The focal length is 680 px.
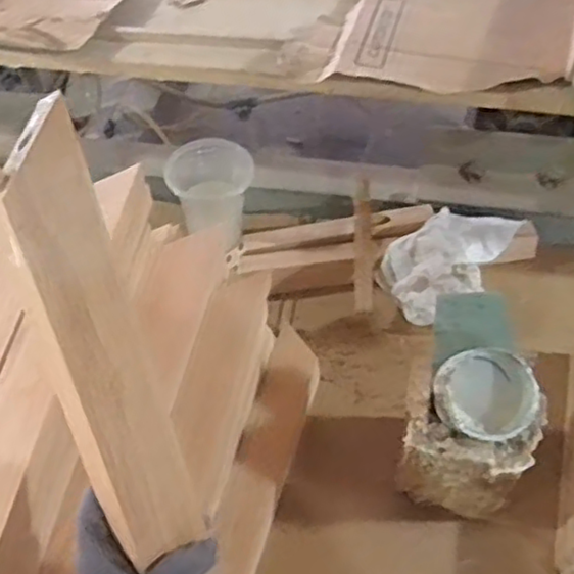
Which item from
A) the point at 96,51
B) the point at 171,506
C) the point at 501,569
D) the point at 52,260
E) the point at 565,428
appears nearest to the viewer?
the point at 52,260

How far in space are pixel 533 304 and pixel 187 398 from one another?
1.666 ft

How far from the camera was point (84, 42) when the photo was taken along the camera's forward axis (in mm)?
886

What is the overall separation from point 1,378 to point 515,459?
1.549 ft

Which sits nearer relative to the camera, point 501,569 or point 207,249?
point 501,569

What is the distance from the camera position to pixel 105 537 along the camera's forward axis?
405mm

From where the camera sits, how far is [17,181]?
0.354 m

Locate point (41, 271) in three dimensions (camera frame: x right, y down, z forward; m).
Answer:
(-0.133, -0.008, 0.360)

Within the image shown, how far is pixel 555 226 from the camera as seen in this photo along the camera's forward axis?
1.003 meters

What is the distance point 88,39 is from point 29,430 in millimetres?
597

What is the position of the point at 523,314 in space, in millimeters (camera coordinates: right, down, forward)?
(304, 37, 913)

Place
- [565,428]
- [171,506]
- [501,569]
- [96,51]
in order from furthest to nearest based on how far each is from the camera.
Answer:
[96,51] → [565,428] → [501,569] → [171,506]

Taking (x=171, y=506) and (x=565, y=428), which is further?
(x=565, y=428)

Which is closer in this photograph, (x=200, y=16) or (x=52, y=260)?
(x=52, y=260)

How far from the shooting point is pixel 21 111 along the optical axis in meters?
1.102

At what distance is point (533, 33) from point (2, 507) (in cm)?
84.5

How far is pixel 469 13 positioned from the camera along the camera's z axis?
35.41 inches

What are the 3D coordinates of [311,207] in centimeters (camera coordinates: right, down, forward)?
(3.3, -11.5, 102.0)

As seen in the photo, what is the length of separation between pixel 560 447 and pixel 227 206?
19.82 inches

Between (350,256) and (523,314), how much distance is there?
0.234m

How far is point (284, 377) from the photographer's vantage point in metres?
0.787

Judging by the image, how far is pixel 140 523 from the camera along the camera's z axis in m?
0.396

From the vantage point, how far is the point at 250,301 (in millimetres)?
764
